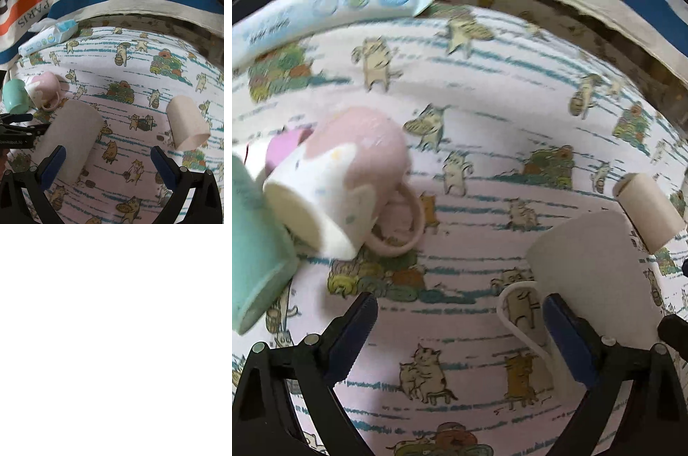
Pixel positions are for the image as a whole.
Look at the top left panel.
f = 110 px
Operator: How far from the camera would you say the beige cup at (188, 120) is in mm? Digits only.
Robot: 154
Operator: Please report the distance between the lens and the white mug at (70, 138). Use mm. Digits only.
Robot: 133
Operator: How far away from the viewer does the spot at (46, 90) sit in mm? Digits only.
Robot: 233
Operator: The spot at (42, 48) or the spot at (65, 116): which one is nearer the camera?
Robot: spot at (65, 116)
